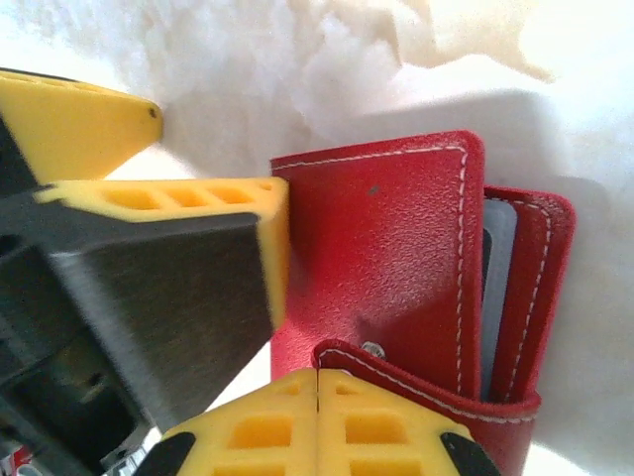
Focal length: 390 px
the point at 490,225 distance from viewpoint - 3.1 inches
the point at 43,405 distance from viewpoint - 2.8 inches
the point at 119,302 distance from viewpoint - 2.5 inches
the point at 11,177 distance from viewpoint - 5.7 inches
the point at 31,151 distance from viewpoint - 5.9 inches
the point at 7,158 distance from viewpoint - 5.6 inches
